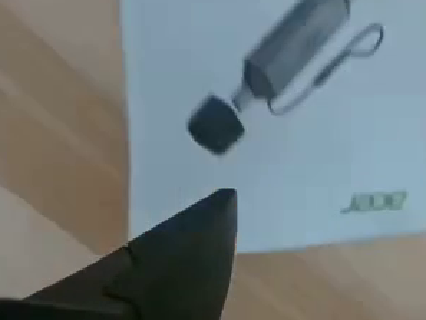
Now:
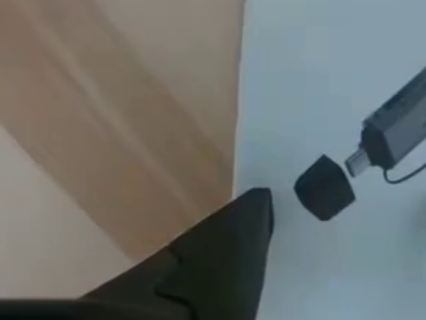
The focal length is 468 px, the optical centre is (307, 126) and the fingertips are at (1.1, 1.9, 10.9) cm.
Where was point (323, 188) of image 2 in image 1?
[214, 125]
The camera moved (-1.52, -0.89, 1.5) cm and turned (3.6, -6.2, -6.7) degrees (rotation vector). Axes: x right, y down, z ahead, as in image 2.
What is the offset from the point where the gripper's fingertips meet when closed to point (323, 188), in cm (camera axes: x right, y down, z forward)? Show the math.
Match in image 1: (214, 125)
Lens distortion: small
Corrected for the turn = (214, 125) rotated by (-3.6, 6.2, 6.7) degrees = (265, 146)
Parallax in x = 265 - 323 = -58 px
Pixels from centre = 265 - 307 = -42 px
Depth = (focal length * move right - pixels from centre * move ahead) / parallax = (468 * (-1.52) - (-42) * 1.5) / (-58) = (-711.36 - (-63)) / (-58) = -648.36 / (-58) = 11.2 cm
Right of the camera = (x - centre x) * depth / focal length = (323 - 307) * 11.2 / 468 = 0.4 cm
Down from the camera = (y - centre y) * depth / focal length = (188 - 126) * 11.2 / 468 = 1.5 cm
From the fingertips = (right, down, depth) - fingertips = (0.4, 1.5, 11.2) - (1.1, 1.9, 10.9) = (-0.7, -0.4, 0.3) cm
Between the fingers? yes
